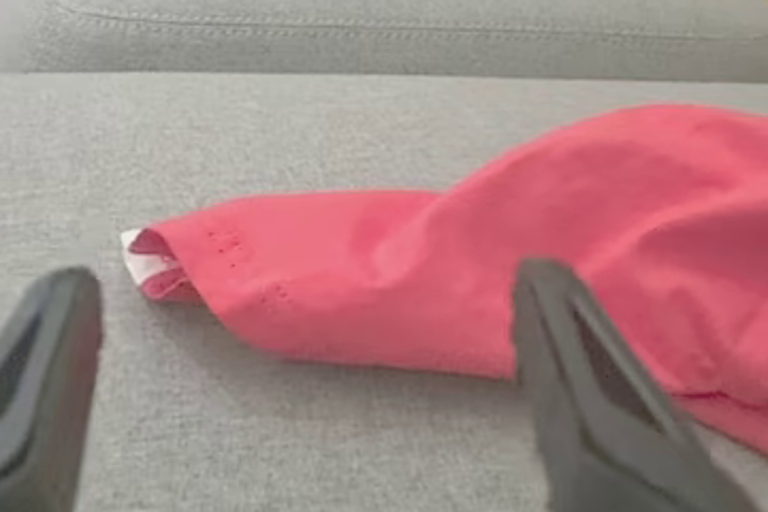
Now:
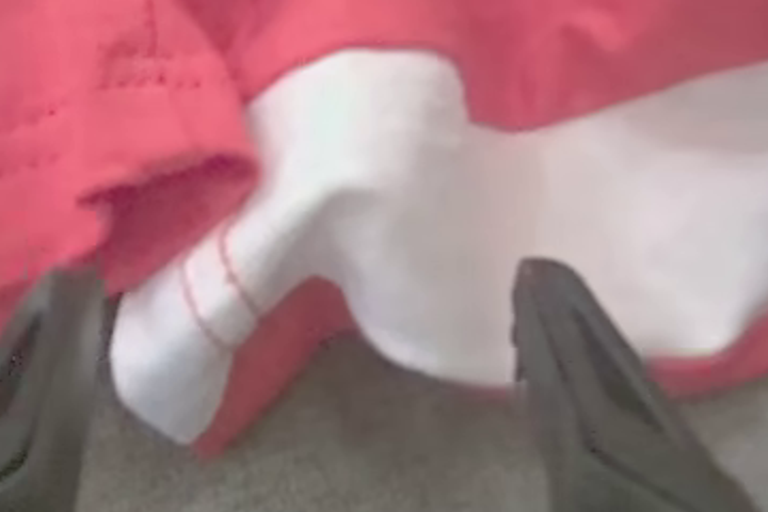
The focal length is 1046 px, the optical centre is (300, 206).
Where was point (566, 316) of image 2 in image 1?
on the gripper
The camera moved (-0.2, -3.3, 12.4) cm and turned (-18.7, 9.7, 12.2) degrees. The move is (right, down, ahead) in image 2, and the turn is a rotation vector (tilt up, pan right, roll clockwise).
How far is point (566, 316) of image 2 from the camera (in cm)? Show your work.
Match in image 1: it moves with the camera, so can't triangulate
Depth ~ 9.6 cm
